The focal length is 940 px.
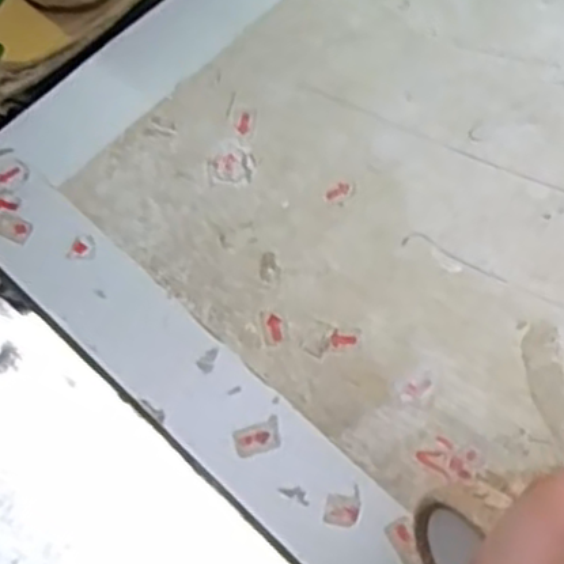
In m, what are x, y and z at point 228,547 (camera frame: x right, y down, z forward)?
(-0.013, 0.069, 0.259)

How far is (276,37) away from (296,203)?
61 mm

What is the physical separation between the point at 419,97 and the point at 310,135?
36 millimetres

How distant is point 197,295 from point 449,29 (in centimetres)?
11.9

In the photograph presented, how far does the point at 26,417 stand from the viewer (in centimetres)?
27.4

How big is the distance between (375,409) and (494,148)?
0.289 ft

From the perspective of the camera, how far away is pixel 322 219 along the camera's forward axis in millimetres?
271

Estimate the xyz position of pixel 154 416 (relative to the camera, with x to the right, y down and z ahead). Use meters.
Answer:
(-0.032, 0.034, 0.250)

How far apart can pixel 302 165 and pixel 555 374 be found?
0.094 meters

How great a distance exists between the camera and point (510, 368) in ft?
0.819

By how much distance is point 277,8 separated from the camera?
30.2 cm

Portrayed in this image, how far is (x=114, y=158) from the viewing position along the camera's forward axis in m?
0.282

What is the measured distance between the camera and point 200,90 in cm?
29.1

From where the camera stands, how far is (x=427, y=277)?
0.856 ft

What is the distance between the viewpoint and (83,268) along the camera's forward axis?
0.268m

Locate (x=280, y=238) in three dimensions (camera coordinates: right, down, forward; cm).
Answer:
(0.0, -1.3, 26.9)

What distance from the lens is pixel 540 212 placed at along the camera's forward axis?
0.267 metres

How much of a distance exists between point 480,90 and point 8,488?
17.8cm
